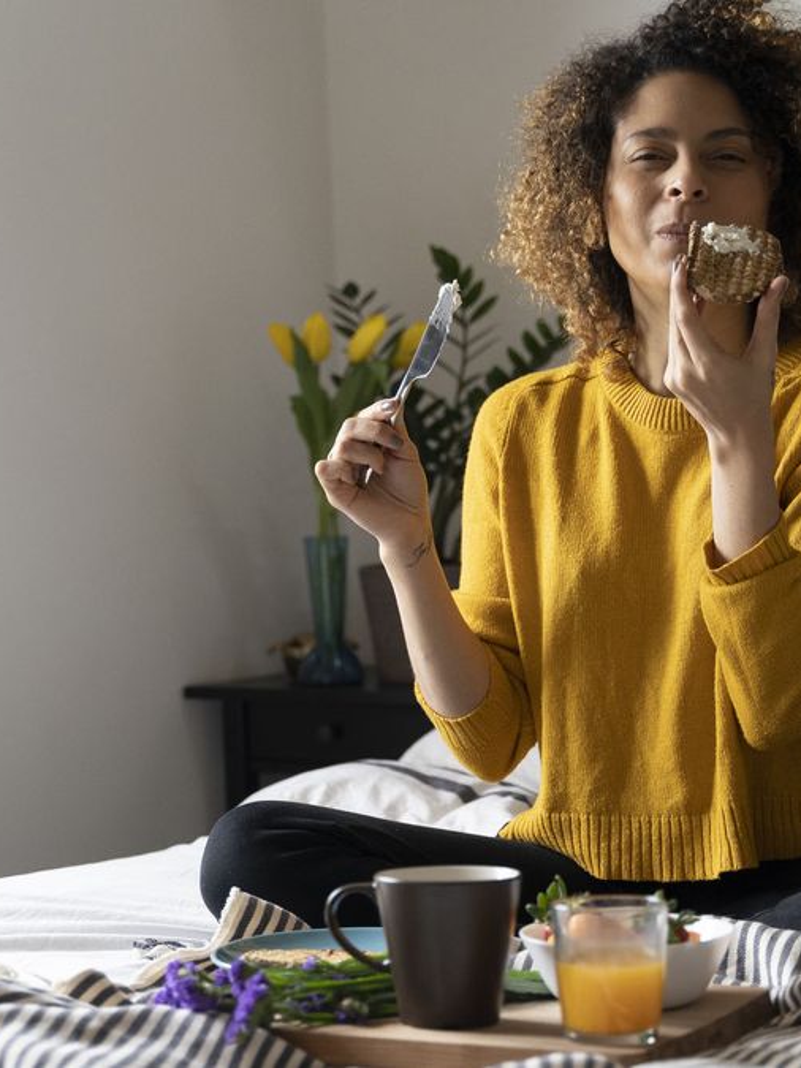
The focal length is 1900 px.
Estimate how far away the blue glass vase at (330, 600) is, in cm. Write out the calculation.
Endpoints: (331, 534), (330, 685)
True size ≈ 25.3 cm
Size in pixels = √((331 - 330)² + (685 - 534)²) = 151 px
Depth = focal length · true size / size in pixels = 1900 · 25.3 / 151 = 318.3 cm
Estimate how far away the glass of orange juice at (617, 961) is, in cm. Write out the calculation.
Endpoints: (610, 894), (610, 1045)
True size ≈ 8.0 cm
Size in pixels = 1045 - 894 = 151 px
Depth = focal length · true size / size in pixels = 1900 · 8.0 / 151 = 100.7 cm
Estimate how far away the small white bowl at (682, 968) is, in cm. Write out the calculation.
Endpoints: (520, 942), (736, 931)
True size ≈ 12.3 cm
Size in pixels = √((736 - 520)² + (942 - 931)²) = 216 px
Depth = focal length · true size / size in pixels = 1900 · 12.3 / 216 = 108.2 cm
